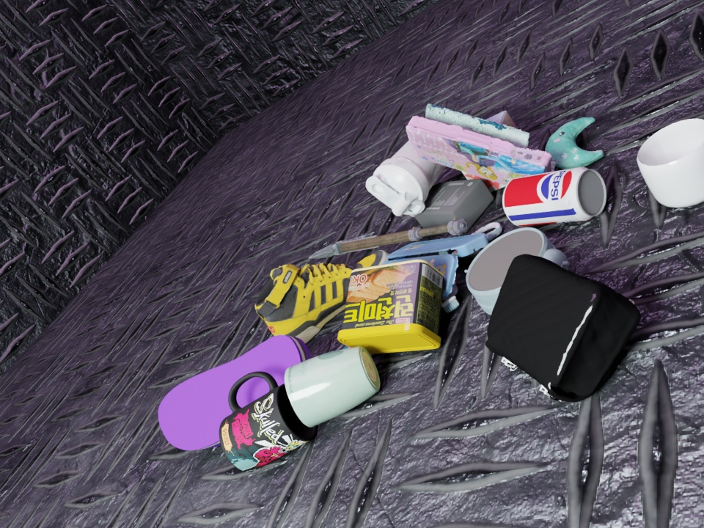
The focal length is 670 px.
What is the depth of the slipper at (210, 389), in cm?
100.2
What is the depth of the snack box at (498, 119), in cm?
111.5
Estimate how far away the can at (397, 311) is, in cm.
89.6
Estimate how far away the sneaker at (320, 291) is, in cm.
111.2
